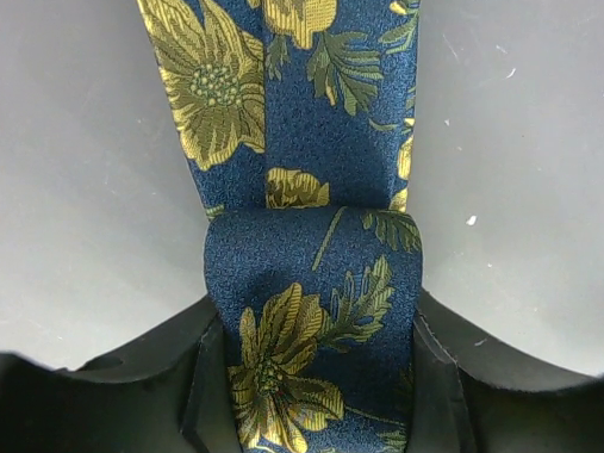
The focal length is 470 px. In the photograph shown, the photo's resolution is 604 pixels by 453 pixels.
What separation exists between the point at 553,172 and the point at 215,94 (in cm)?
9.3

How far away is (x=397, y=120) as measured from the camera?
93 millimetres

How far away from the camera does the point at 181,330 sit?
3.63 inches

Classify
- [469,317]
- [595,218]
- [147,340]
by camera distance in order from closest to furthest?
[147,340]
[595,218]
[469,317]

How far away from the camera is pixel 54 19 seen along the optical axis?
0.101m

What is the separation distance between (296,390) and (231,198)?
44mm

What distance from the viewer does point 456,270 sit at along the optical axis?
0.149 meters

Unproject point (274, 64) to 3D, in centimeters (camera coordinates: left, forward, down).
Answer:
(0.5, 9.0, -3.1)

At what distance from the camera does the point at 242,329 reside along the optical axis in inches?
3.83

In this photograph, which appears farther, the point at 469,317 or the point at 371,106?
the point at 469,317

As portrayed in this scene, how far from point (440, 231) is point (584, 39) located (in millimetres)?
62

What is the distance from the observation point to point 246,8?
0.285 feet

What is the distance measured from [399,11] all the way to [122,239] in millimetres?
101

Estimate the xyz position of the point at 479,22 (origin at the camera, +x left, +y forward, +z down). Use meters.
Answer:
(-0.039, 0.100, -0.045)

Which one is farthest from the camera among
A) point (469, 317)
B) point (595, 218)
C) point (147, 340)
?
point (469, 317)

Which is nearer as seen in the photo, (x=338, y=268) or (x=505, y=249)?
(x=338, y=268)

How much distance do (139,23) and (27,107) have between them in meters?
0.037

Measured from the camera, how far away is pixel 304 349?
0.098m

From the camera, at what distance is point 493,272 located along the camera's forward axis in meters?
0.150

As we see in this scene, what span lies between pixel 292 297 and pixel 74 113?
7.1 centimetres

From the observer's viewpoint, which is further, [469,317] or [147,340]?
[469,317]

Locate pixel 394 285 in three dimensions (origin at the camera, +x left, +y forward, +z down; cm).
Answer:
(-1.9, 9.3, 1.2)

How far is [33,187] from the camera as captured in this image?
12.9 centimetres
